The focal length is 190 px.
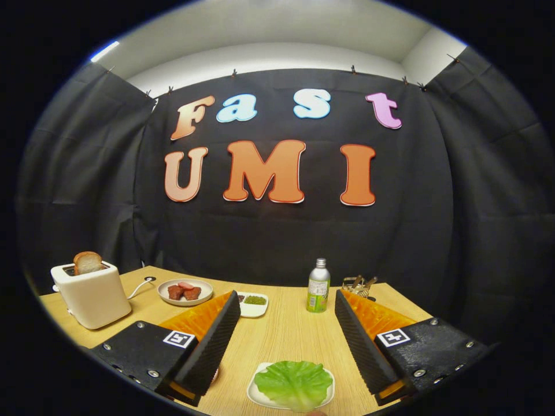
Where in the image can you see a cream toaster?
(92, 294)

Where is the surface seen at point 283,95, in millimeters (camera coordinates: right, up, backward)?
(21, 696, -853)

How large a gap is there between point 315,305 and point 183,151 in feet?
3.479

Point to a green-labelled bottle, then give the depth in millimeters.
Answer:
(318, 287), 448 millimeters

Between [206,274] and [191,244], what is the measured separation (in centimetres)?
19.7

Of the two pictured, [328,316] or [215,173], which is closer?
[328,316]

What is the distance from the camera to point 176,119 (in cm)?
98.8

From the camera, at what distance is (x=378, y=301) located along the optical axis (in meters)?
0.484

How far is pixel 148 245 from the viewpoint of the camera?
972 mm

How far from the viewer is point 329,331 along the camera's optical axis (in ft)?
1.165

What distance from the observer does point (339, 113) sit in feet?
2.580

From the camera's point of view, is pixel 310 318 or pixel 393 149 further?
pixel 393 149

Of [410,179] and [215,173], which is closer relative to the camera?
[410,179]

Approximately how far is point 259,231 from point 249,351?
22.89 inches

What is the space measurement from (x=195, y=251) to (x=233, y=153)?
0.594m

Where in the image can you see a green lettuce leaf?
(292, 384)

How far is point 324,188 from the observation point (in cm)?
77.6

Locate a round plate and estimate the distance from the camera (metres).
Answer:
(168,299), 0.441 metres

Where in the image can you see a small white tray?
[256,398]

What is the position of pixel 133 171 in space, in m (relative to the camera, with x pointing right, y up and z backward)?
(-0.967, 0.288, -0.981)

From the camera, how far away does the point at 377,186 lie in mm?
736

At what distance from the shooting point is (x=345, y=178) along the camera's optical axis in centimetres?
76.2
